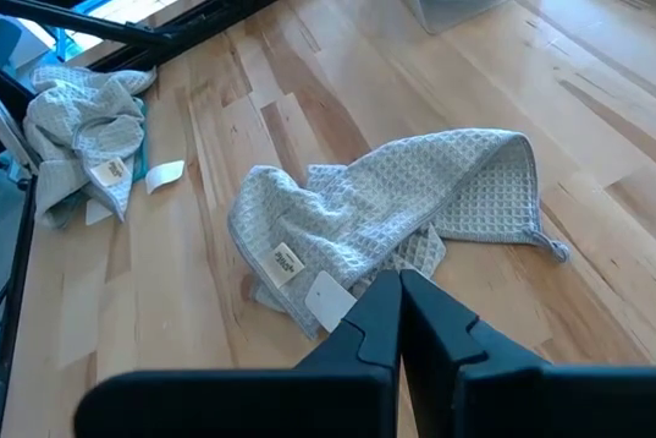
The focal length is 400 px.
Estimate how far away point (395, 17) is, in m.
0.487
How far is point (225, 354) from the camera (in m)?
0.317
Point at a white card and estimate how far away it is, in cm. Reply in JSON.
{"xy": [109, 173], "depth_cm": 43.5}
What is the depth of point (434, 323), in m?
0.073
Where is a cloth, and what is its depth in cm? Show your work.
Pixel: (444, 185)
Endpoints: (249, 263), (535, 176)
Apparent span = sqrt((535 - 249)^2 + (263 - 176)^2) = 299 px
True span: about 22.7 cm
Depth = focal length * true span / apparent span = 400 * 22.7 / 299 = 30.4 cm
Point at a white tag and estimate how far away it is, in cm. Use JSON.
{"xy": [329, 301], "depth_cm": 27.5}
